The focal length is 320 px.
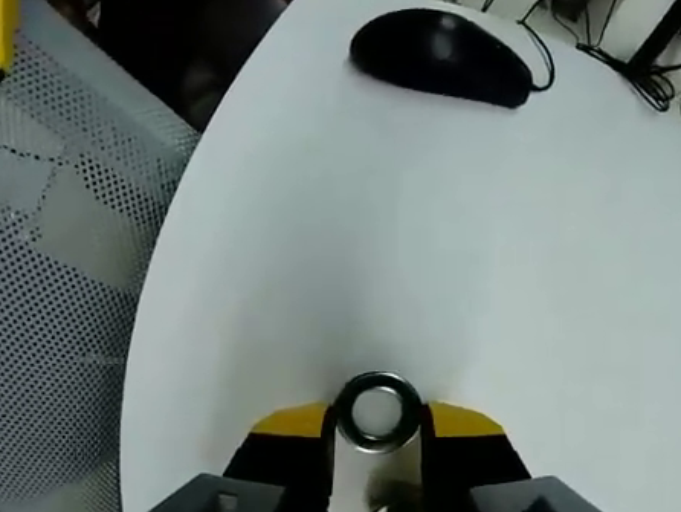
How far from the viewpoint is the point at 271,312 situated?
0.453 feet

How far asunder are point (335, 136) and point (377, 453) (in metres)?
0.153

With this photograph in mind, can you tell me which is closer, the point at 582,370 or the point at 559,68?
the point at 582,370

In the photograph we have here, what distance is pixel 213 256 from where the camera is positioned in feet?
0.481

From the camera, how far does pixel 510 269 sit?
0.452ft

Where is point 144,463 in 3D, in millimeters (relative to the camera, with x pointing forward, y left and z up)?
(118, 105, -106)

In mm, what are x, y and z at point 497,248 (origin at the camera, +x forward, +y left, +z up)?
(141, -74, 4)

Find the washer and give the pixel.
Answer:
(377, 410)

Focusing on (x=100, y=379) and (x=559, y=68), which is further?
(x=559, y=68)

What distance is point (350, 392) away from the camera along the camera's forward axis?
12.4cm

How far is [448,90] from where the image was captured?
163mm

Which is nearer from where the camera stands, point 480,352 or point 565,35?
point 480,352

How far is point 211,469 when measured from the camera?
0.387ft

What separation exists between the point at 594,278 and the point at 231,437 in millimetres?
199

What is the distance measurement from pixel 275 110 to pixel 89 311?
0.156 metres

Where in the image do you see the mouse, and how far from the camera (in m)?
(438, 55), 0.149 m

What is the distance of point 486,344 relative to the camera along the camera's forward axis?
0.423ft

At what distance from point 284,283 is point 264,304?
13 mm

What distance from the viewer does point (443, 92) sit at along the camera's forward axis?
0.165 meters
